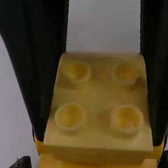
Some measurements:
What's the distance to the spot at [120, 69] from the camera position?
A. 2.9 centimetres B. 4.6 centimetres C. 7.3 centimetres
C. 7.3 centimetres
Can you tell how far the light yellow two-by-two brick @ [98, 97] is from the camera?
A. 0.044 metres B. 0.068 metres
B. 0.068 metres
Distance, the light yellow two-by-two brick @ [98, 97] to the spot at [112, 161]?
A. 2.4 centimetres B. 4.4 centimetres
A. 2.4 centimetres
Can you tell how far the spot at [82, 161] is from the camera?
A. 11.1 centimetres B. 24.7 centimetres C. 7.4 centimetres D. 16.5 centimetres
C. 7.4 centimetres
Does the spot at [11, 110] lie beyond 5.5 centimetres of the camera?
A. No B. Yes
B. Yes
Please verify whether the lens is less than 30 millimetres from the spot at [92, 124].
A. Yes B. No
B. No
